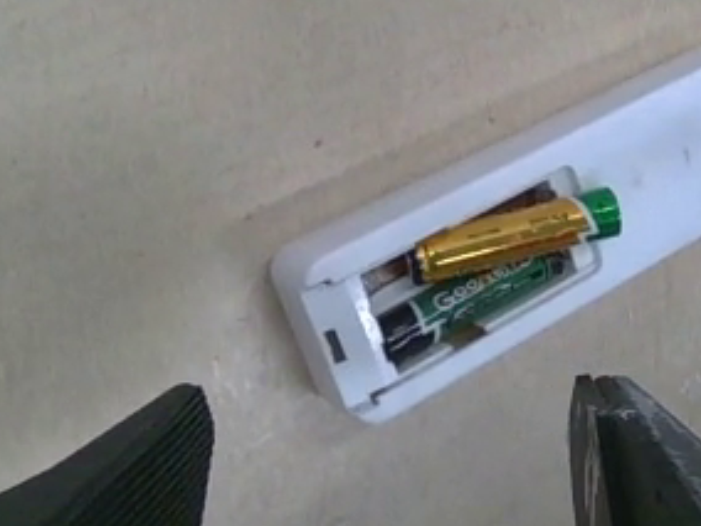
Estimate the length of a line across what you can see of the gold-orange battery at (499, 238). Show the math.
Real size ≈ 4.2 cm
Edges: (413, 261), (619, 208)
Size in the image = sqrt((619 - 413)^2 + (261 - 208)^2) = 213 px
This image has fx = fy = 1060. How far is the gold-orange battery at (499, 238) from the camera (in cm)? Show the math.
Depth = focal length * real size / size in the image = 1060 * 4.2 / 213 = 20.9 cm
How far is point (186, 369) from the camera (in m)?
0.202
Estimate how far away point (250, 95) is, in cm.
20.3
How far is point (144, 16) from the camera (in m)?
0.192
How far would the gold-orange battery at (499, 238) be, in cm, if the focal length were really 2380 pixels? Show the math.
Depth = focal length * real size / size in the image = 2380 * 4.2 / 213 = 46.9 cm
